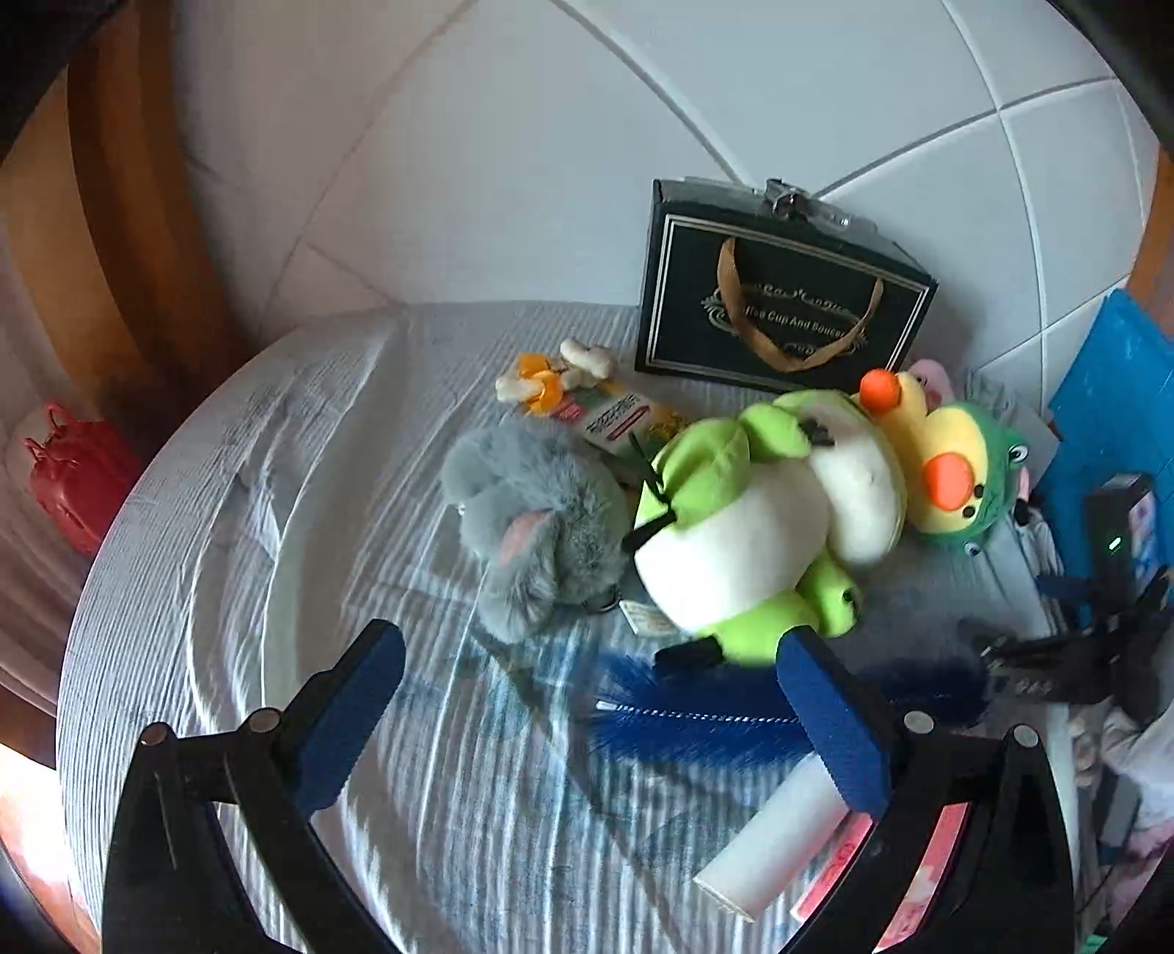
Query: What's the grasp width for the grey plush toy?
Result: 4.0 in
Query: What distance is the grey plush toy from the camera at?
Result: 10.0 in
